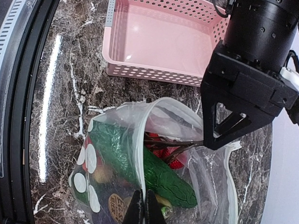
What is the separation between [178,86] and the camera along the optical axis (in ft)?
1.176

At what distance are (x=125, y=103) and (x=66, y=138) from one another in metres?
0.128

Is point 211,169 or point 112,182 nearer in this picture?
point 112,182

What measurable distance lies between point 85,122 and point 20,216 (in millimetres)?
246

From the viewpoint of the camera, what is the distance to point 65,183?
0.257 meters

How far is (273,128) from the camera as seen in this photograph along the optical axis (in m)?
0.504

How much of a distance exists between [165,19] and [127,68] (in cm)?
20.4

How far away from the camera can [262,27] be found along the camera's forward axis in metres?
0.085

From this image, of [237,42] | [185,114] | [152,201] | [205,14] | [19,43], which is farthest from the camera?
[205,14]

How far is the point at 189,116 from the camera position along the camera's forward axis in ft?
0.532

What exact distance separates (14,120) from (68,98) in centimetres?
11.7

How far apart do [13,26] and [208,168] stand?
1.460ft

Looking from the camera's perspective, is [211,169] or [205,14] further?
[205,14]

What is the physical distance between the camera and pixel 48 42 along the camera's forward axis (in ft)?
0.887

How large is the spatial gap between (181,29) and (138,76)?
18.9 cm

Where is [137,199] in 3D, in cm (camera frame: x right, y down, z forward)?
(-0.6, 4.6, 8.0)

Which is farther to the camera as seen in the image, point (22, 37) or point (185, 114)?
point (22, 37)

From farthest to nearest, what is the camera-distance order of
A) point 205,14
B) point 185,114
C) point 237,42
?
point 205,14 > point 185,114 > point 237,42

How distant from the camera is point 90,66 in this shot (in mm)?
297

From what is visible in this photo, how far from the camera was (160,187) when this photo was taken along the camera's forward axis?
0.528 feet

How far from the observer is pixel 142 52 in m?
0.335

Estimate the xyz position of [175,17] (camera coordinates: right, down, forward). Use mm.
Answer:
(70, -245, 379)

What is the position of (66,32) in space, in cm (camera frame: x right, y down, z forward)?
(-17.0, -16.4, 28.5)
